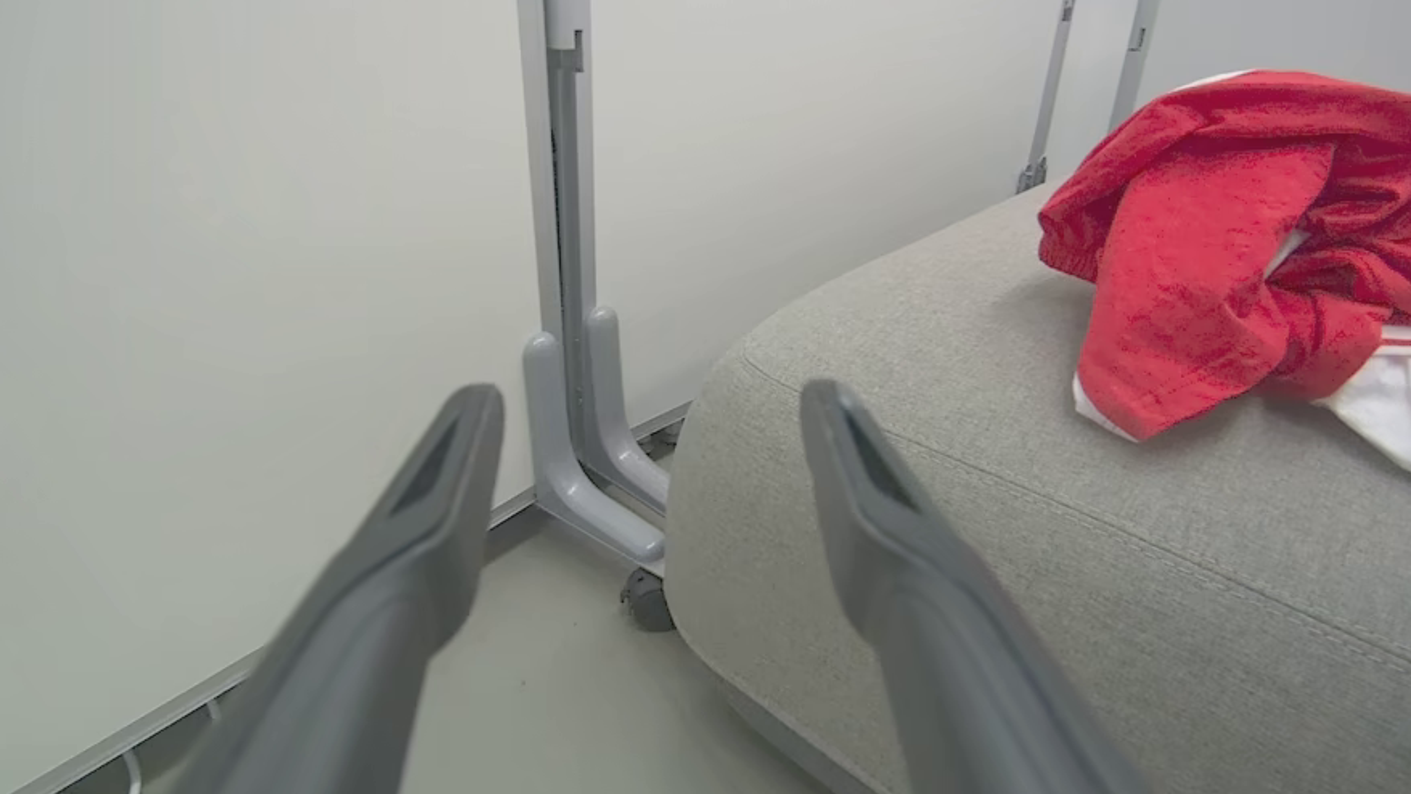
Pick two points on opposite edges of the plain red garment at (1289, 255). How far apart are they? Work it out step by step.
Real size ≈ 15.5 cm
Endpoints: (1245, 75), (1325, 396)
Apparent size = √((1325 − 1245)² + (396 − 75)²) = 331 px
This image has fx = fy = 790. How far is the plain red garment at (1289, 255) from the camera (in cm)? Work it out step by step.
Distance from the camera = focal length × real size ÷ apparent size = 790 × 15.5 ÷ 331 = 37.0 cm
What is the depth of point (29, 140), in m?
0.409
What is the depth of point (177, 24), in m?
0.444
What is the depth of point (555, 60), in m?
0.655
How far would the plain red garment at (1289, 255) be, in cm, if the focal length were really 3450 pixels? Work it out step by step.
Distance from the camera = focal length × real size ÷ apparent size = 3450 × 15.5 ÷ 331 = 161.6 cm
